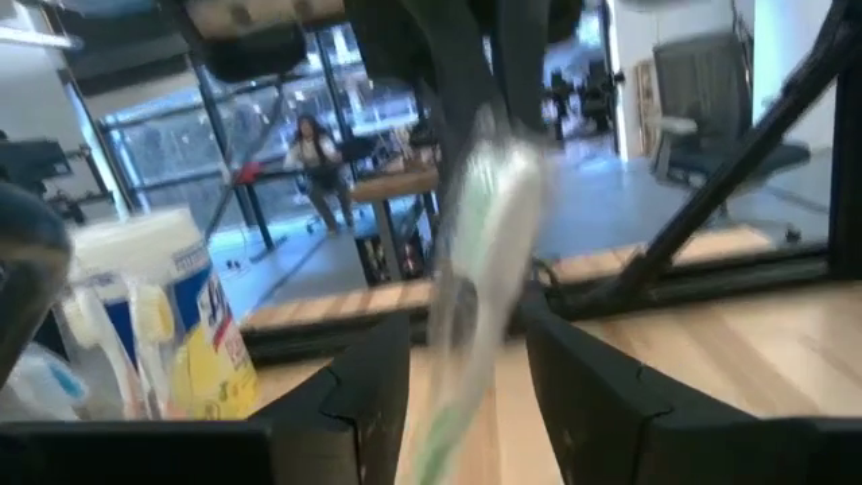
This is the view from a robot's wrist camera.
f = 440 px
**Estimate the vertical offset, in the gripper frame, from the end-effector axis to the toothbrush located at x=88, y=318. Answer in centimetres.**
Shift 6.7 centimeters down.

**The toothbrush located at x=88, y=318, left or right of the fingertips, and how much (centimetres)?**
Just about 20.7 centimeters to the left.

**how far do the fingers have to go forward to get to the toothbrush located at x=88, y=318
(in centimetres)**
Looks like 11.9 centimeters.

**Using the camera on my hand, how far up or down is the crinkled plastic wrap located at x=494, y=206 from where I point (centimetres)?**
Roughly 3.2 centimeters up.

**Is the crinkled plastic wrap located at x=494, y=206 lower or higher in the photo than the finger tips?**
The crinkled plastic wrap located at x=494, y=206 is higher in the photo.

